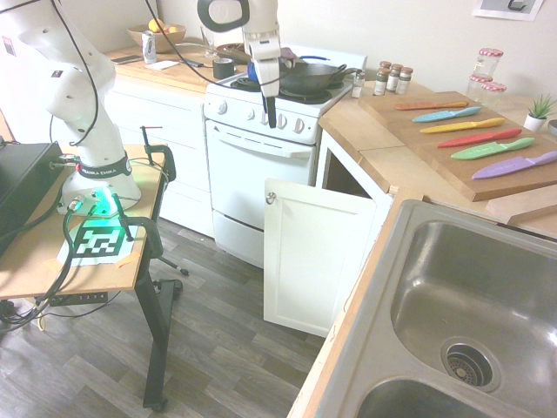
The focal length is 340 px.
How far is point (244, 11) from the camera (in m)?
0.723
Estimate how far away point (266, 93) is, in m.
0.791
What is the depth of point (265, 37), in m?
0.767
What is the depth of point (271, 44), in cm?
75.5
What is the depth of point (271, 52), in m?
0.748
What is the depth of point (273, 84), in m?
0.777
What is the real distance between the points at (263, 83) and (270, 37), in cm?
10.4
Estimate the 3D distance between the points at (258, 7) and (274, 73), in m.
0.136
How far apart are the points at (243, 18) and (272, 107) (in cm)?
20.6
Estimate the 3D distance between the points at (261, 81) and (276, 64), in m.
0.048
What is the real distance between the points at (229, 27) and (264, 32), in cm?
7.8
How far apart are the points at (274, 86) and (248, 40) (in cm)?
11.7
